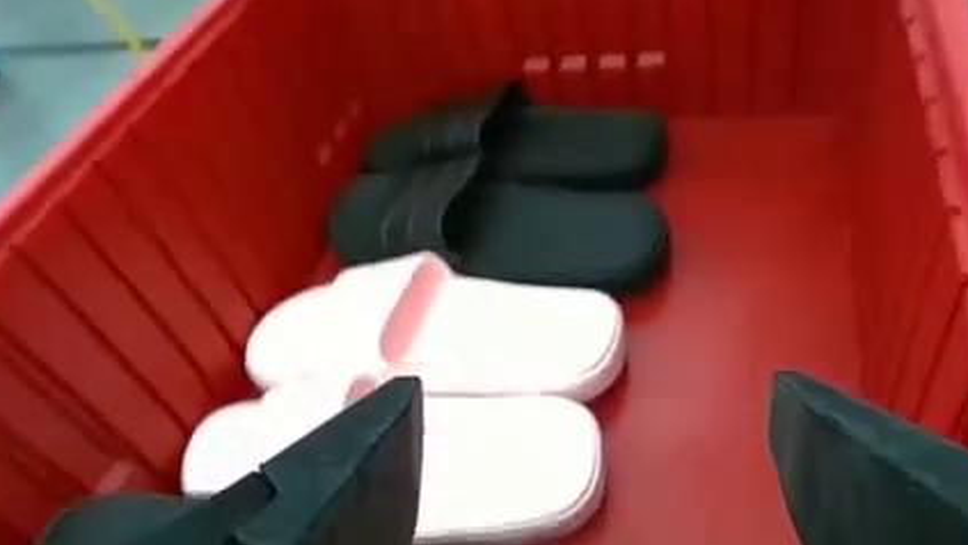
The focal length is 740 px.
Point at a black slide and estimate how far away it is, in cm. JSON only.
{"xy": [550, 145], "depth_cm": 59.4}
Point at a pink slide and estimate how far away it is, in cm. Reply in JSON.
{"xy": [408, 319], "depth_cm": 46.6}
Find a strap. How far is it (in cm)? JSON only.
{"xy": [413, 227], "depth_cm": 51.2}
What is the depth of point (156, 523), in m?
0.319
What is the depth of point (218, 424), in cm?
44.8
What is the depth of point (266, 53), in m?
0.517
